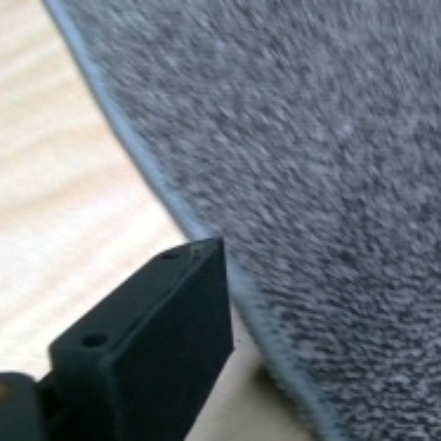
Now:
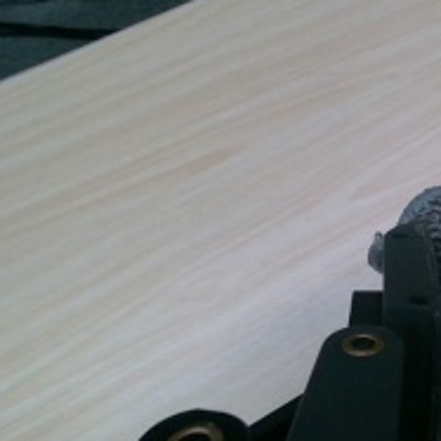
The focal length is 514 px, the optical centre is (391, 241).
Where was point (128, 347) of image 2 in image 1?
out of view
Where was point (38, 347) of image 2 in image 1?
out of view
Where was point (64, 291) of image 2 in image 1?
out of view
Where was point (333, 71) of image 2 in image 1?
out of view
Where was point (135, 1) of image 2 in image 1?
out of view
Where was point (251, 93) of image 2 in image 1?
out of view
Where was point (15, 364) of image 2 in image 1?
out of view
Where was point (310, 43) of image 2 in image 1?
out of view
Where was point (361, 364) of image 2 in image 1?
on the gripper
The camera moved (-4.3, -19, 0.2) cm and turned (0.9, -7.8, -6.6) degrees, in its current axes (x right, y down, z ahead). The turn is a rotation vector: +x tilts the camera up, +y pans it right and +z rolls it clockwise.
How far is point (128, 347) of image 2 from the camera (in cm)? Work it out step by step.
Same point in image 1: out of view, so can't triangulate
Estimated depth ≈ 20.6 cm
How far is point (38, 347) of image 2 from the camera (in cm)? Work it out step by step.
Same point in image 1: out of view, so can't triangulate
Estimated depth ≈ 20.8 cm
